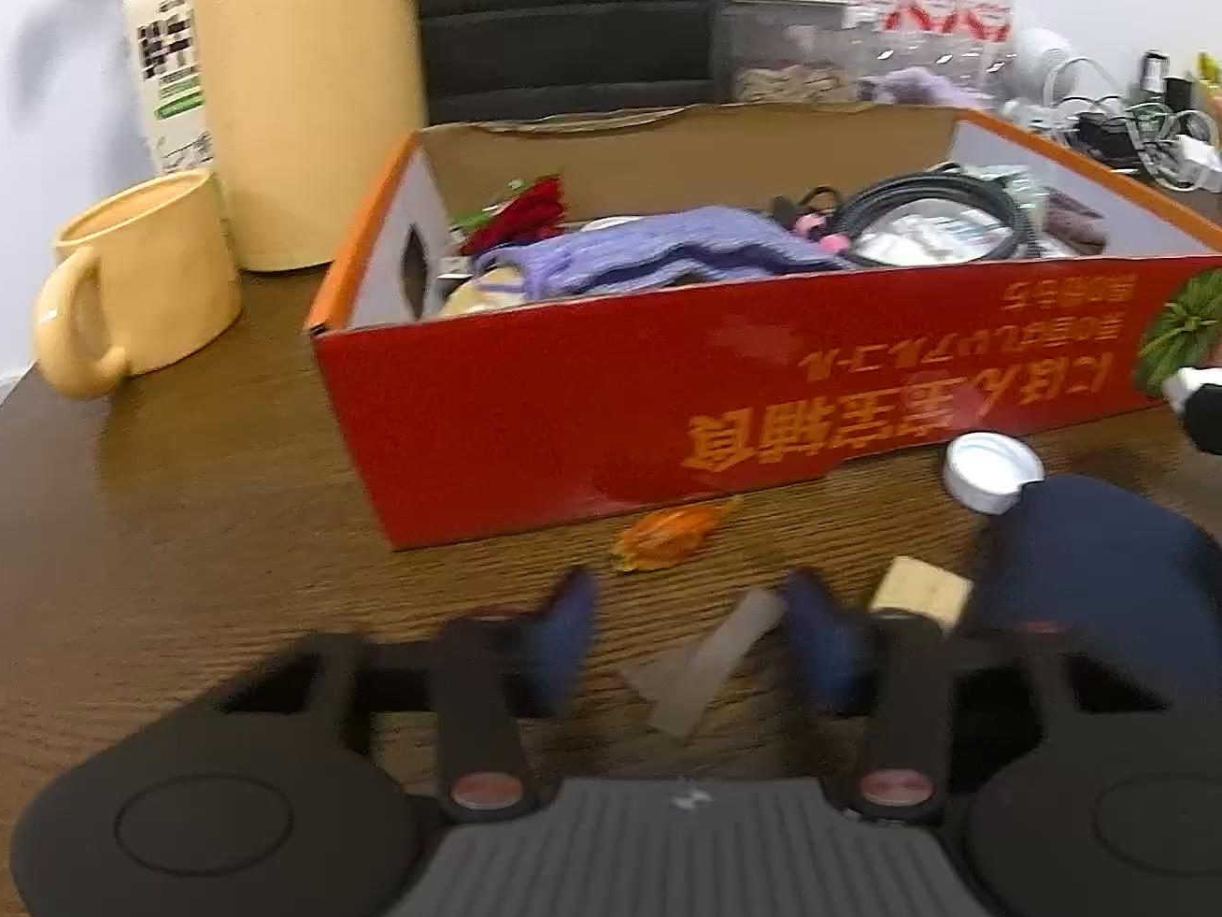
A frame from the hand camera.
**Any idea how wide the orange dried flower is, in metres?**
0.015

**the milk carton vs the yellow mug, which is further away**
milk carton

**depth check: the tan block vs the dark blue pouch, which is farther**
tan block

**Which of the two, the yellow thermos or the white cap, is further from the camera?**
yellow thermos

